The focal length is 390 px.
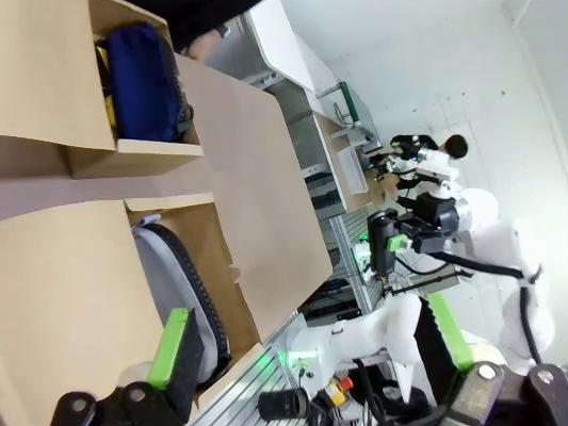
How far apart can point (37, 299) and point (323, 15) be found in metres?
2.98

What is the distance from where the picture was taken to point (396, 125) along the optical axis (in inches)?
128.83

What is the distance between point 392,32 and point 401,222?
2.98 metres

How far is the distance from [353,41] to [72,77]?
322.8 centimetres

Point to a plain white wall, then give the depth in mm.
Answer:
(438, 36), 3045 mm

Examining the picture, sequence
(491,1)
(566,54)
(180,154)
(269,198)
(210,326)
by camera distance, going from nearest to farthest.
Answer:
(210,326)
(180,154)
(269,198)
(566,54)
(491,1)

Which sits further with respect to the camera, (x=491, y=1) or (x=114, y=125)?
(x=491, y=1)

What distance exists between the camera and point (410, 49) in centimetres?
315.6

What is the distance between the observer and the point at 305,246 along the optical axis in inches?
41.62

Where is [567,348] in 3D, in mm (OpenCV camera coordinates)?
(2593, 1253, 2709)

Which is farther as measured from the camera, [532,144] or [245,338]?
[532,144]

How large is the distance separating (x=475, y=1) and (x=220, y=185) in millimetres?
3161

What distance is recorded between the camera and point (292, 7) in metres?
2.57

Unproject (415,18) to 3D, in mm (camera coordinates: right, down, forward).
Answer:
(1115, -1662, 2885)

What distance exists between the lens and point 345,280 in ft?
7.24

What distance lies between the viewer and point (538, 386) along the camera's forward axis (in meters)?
0.08

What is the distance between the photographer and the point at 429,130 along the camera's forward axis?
3152 mm

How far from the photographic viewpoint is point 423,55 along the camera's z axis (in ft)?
10.22
